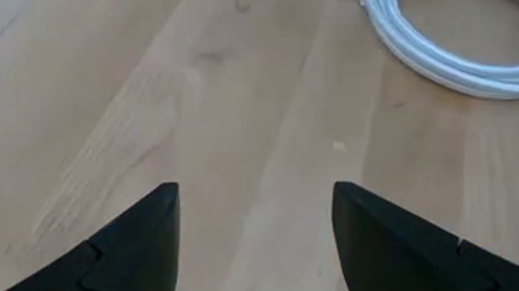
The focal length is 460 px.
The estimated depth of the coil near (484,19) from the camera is 0.305 meters.
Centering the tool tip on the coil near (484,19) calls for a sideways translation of 0.172 meters to the right.
